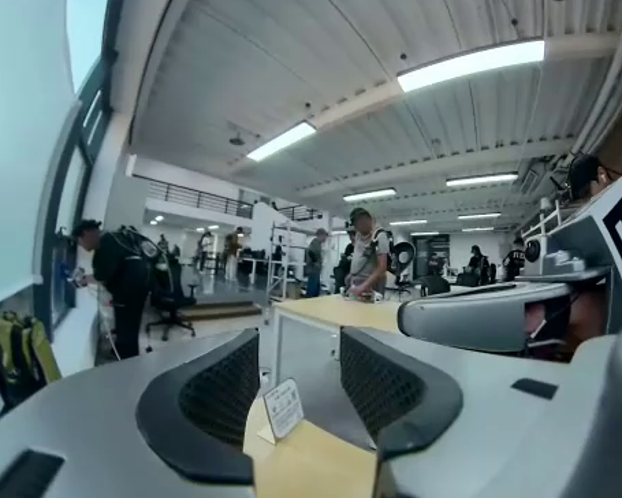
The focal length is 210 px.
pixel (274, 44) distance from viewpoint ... 1.24 metres.
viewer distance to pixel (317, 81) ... 1.66 metres.
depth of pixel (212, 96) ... 1.82 metres.
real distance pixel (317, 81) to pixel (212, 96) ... 1.21 metres.
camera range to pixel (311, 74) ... 1.58 metres.
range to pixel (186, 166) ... 3.12 metres.
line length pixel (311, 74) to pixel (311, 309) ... 2.10 metres.
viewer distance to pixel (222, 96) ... 1.84 metres.
